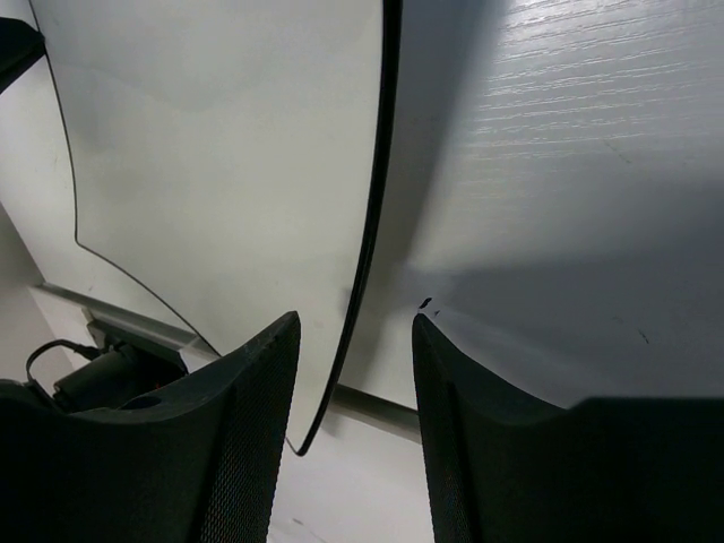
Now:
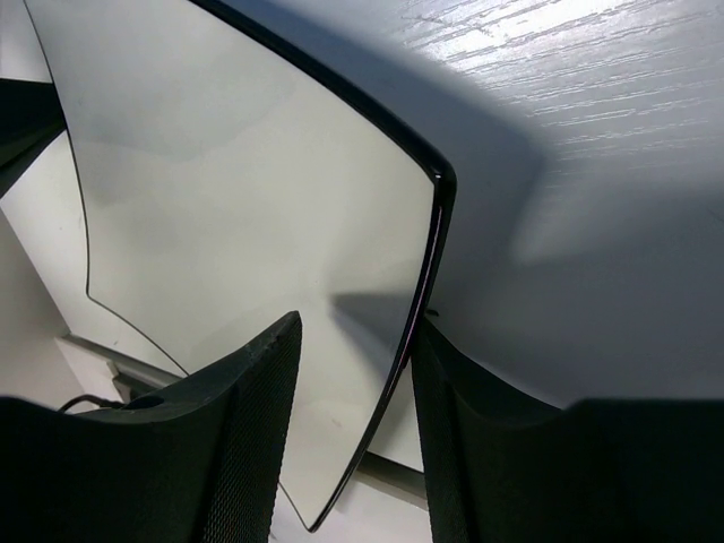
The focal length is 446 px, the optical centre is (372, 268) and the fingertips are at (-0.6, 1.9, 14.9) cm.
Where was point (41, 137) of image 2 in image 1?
[18, 62]
